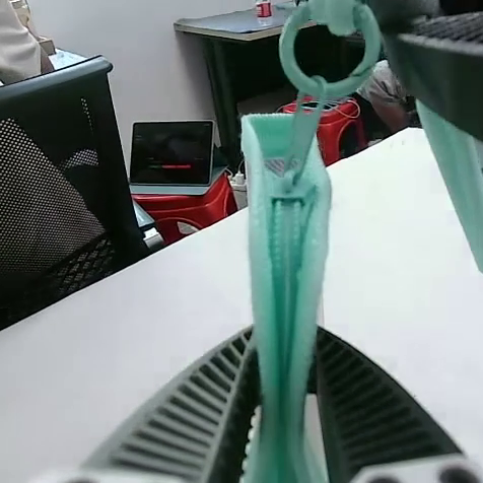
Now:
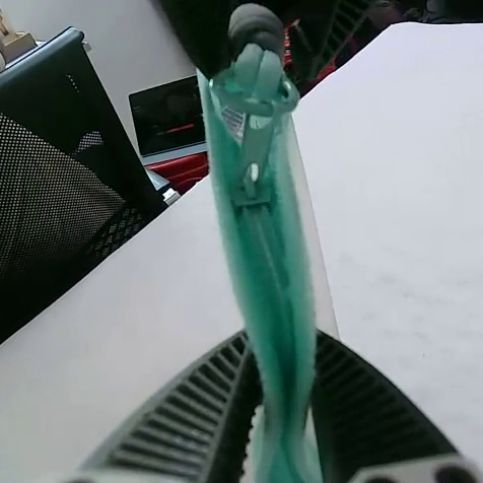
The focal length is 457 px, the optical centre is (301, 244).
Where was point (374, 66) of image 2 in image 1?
[391, 205]
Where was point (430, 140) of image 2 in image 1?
[436, 293]
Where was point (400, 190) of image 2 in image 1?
[401, 338]
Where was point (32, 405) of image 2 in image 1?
out of view
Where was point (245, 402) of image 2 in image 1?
on the gripper
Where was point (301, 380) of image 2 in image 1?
moved
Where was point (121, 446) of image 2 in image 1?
on the gripper
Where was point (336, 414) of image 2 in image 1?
on the gripper
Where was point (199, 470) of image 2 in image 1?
on the gripper
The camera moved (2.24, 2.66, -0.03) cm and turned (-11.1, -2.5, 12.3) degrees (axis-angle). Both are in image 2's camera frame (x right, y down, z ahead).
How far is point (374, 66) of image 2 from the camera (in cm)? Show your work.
Match in image 1: (391, 205)
Lens distortion: small
With the camera's turn undone = (391, 205) rotated by (11.1, 2.5, -12.3) degrees = (395, 91)
Parallax in y = 91 - 66 = 25 px
Pixels from centre = 91 - 244 = -153 px
Depth = (focal length * move down - pixels from centre * move ahead) / parallax = (457 * 2.66 - (-153) * (-0.03)) / 25 = (1215.62 - 4.59) / 25 = 1211.03 / 25 = 48.4 cm
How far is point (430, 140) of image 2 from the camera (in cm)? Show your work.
Match in image 1: (436, 293)
Lens distortion: small
With the camera's turn undone = (436, 293) rotated by (11.1, 2.5, -12.3) degrees = (456, 172)
Parallax in y = 172 - 140 = 32 px
Pixels from centre = 172 - 244 = -72 px
Depth = (focal length * move down - pixels from centre * move ahead) / parallax = (457 * 2.66 - (-72) * (-0.03)) / 32 = (1215.62 - 2.16) / 32 = 1213.46 / 32 = 37.9 cm
